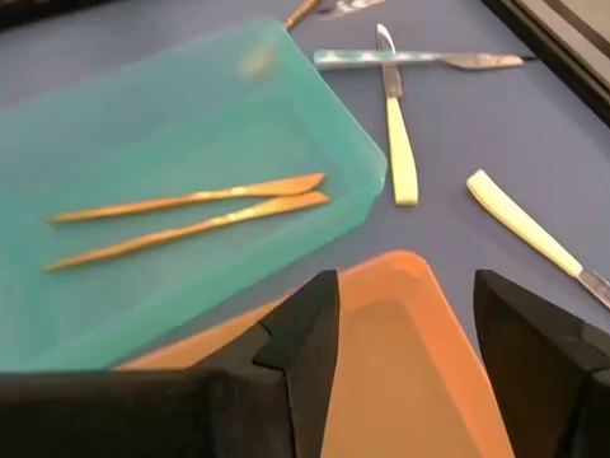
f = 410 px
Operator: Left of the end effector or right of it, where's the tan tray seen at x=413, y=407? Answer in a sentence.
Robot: To center on the tan tray, the arm must translate right.
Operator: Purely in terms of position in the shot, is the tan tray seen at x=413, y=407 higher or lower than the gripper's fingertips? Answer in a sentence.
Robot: In the shot, the tan tray seen at x=413, y=407 appears lower than the gripper's fingertips.
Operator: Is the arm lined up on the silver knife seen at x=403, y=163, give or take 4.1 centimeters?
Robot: Yep
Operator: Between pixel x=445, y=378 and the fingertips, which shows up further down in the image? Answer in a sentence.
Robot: In the image, pixel x=445, y=378 appears further down.
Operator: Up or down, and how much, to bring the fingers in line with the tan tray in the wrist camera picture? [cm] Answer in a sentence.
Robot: According to the wrist camera, the tan tray sits relative to the claw's center line at 14.9 centimeters down.
